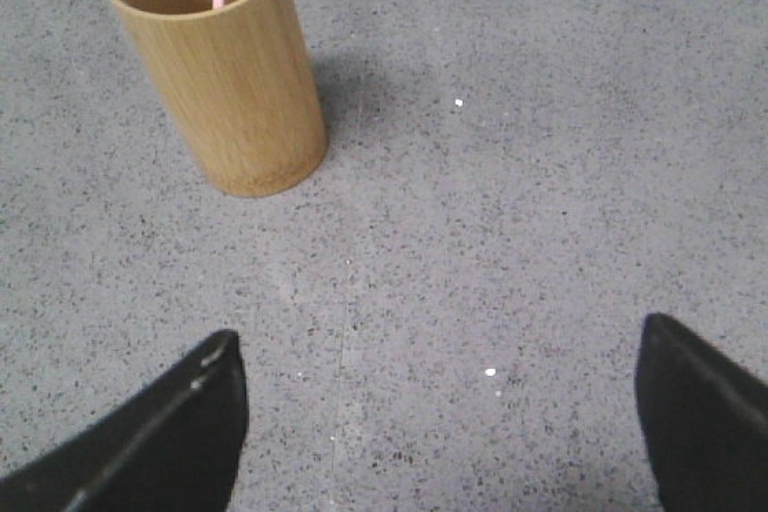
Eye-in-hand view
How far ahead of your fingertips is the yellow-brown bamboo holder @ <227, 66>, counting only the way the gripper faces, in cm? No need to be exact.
Approx. 21 cm
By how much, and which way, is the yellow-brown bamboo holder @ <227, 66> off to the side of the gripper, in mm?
Left: 100 mm
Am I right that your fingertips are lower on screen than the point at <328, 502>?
No
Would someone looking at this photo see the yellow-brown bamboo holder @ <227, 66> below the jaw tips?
No
